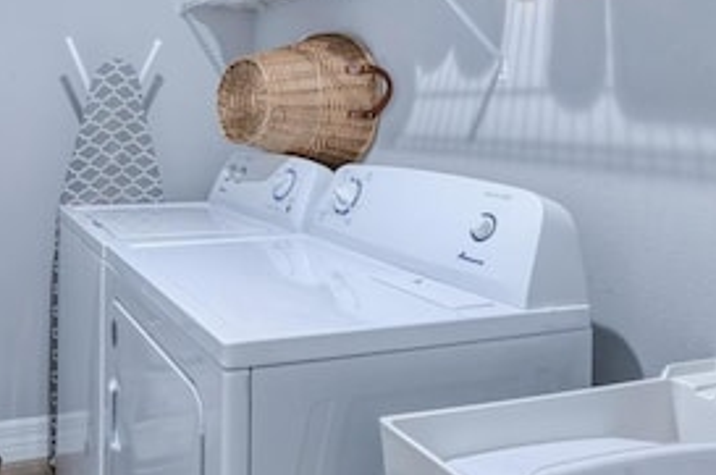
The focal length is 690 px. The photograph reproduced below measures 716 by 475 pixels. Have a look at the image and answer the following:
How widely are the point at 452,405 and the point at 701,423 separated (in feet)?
1.13

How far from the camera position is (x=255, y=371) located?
109cm

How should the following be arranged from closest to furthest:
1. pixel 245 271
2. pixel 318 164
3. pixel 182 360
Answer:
pixel 182 360 < pixel 245 271 < pixel 318 164

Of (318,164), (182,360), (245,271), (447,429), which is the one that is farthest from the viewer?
(318,164)

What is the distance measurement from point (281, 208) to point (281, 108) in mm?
305

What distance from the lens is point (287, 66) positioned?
209 cm

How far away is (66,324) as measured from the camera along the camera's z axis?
2191 millimetres

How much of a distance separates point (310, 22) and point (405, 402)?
156 cm

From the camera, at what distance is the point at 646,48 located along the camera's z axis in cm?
137

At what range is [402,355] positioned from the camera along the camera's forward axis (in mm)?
1230

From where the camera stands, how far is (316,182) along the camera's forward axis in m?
2.00

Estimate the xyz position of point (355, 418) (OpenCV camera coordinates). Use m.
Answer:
(-0.02, 0.28, 1.20)

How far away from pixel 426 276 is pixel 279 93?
82 cm

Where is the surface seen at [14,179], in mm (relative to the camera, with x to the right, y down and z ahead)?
(-1317, -207, 2418)

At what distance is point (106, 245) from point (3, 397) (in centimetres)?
126

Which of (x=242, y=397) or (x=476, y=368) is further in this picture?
(x=476, y=368)

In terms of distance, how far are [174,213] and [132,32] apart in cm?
84

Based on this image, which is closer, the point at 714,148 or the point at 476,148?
the point at 714,148

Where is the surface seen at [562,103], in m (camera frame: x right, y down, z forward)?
(0.40, -0.29, 1.54)

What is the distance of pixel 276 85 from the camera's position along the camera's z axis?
2.06m

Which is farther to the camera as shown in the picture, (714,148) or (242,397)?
(714,148)

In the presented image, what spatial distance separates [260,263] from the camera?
5.28 ft

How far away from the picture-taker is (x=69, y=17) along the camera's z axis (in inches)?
95.4
